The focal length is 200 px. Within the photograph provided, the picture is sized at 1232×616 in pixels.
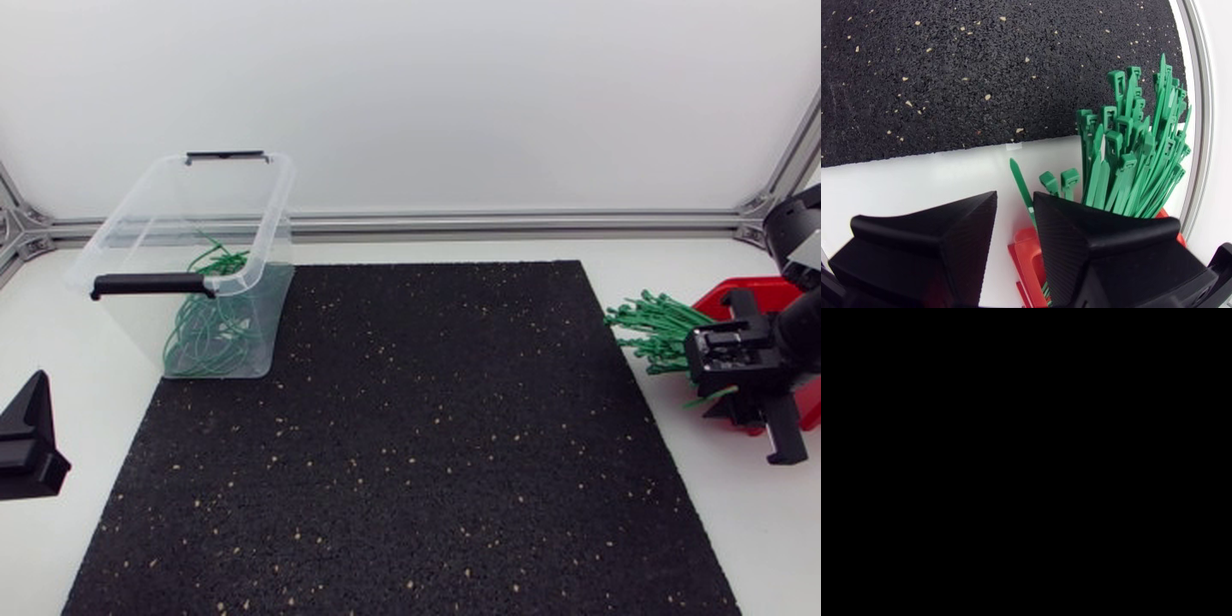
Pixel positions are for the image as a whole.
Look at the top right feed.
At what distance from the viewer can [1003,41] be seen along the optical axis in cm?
14.1

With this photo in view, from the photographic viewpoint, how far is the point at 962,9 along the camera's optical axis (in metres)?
0.12

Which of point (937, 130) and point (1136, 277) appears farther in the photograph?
point (937, 130)

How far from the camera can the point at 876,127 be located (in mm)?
123

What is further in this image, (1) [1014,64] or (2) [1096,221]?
(1) [1014,64]

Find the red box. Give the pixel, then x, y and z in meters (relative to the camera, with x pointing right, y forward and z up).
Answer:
(1027, 258), at (0.002, 0.121, -0.073)

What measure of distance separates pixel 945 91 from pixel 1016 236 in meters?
0.15

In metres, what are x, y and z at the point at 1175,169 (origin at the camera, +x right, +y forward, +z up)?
(0.122, 0.126, -0.015)

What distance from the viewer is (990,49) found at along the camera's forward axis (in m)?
0.14

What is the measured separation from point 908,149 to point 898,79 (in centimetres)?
5.8

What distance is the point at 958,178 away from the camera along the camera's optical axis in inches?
6.44

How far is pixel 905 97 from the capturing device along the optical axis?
12.7cm

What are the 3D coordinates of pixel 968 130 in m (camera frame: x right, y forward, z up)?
(-0.046, 0.149, 0.018)

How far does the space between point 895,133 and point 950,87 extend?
0.06m

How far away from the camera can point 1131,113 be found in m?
0.09

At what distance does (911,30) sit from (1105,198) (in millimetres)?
188

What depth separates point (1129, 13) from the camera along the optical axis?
0.571 ft
